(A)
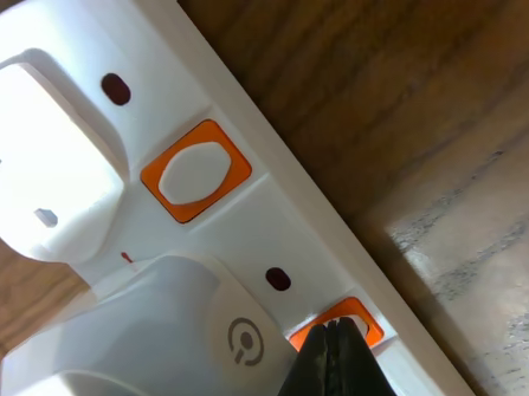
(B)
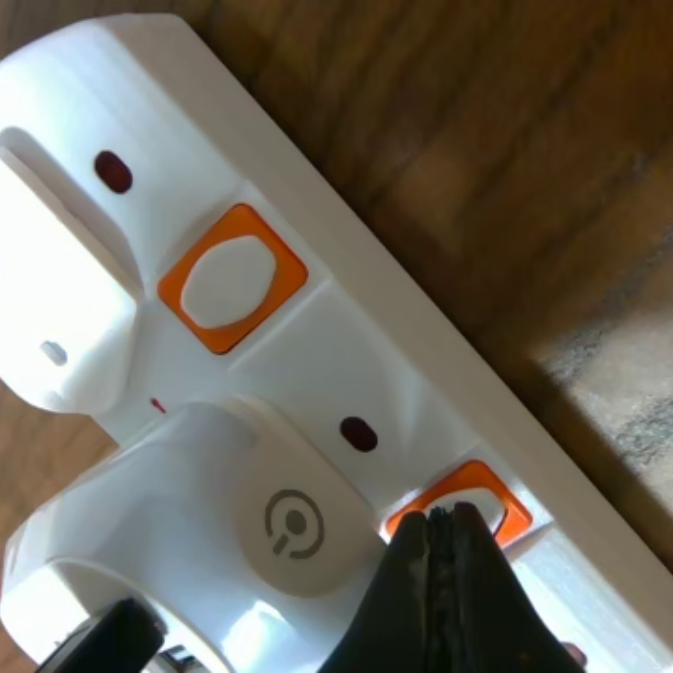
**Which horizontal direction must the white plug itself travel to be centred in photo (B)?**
right

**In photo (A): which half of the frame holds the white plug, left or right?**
left

